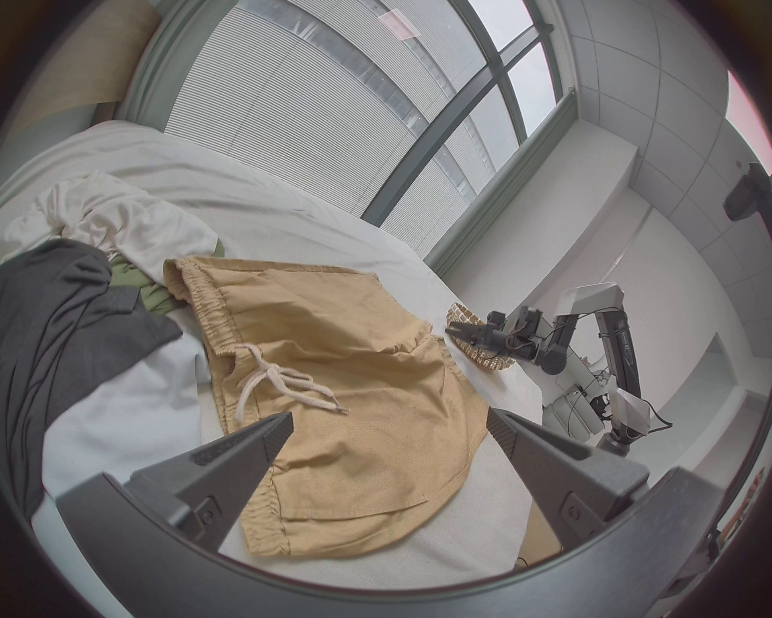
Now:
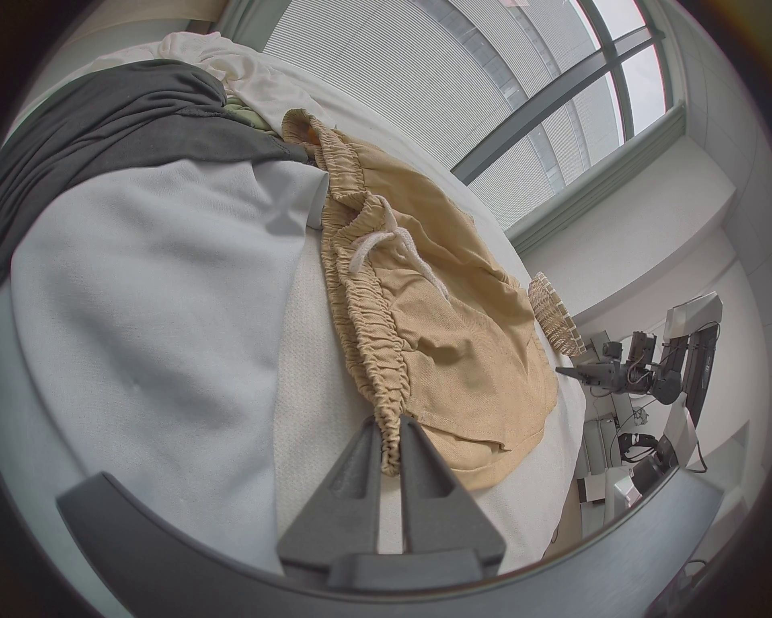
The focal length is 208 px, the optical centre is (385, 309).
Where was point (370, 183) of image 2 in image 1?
[241, 326]
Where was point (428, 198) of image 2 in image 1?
[296, 319]
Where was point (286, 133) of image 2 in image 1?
[169, 282]
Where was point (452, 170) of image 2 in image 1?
[364, 214]
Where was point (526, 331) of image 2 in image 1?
[436, 380]
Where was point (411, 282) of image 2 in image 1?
[289, 409]
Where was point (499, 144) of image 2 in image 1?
[404, 177]
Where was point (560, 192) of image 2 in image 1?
[471, 206]
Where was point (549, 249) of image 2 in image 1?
[472, 259]
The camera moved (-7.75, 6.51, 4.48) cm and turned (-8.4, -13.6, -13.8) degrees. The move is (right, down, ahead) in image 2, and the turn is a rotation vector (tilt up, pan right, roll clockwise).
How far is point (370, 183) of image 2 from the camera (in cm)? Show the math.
Match in image 1: (241, 326)
Lens distortion: too large to triangulate
Estimated depth ~ 15.4 cm
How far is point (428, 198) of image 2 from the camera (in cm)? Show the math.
Match in image 1: (296, 319)
Lens distortion: too large to triangulate
Estimated depth ~ 17.7 cm
